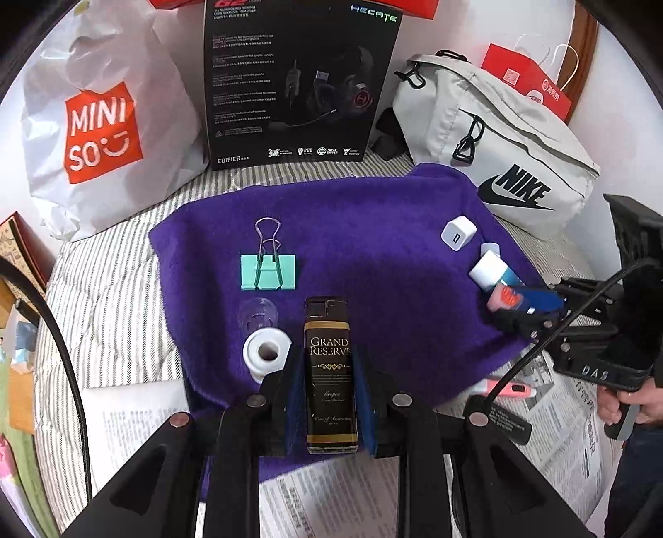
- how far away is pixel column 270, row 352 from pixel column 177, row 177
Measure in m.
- That's roughly 0.235 m.
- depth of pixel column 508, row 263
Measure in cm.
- That's 23.6 cm.
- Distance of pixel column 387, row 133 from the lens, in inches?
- The camera is 14.3 in from pixel column 387, row 133.
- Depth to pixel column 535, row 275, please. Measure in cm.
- 20.9 cm from the camera.
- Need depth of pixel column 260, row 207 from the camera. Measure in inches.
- It's 8.4 in away.
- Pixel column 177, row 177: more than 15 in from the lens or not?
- No
